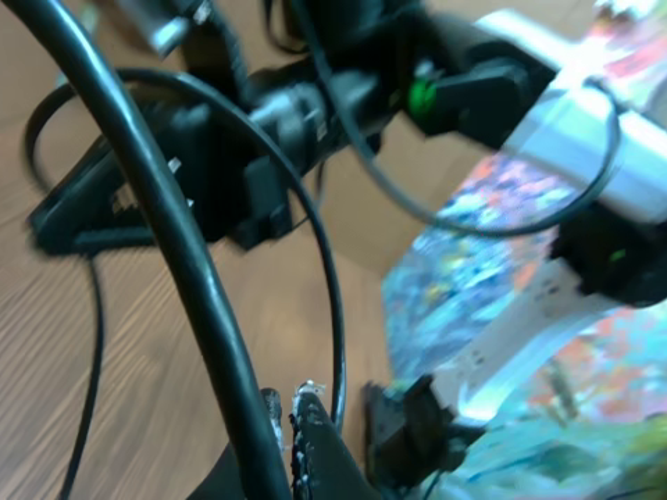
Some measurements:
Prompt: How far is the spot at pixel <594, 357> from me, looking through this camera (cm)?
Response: 121.5cm.

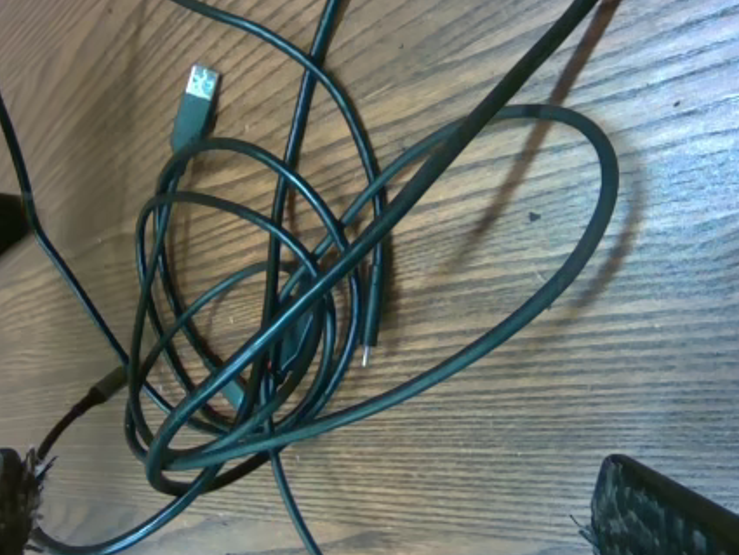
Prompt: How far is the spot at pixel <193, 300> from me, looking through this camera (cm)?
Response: 27.6cm.

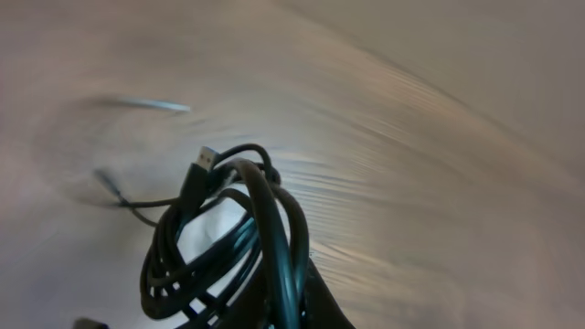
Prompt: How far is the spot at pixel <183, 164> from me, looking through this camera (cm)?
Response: 38.6cm.

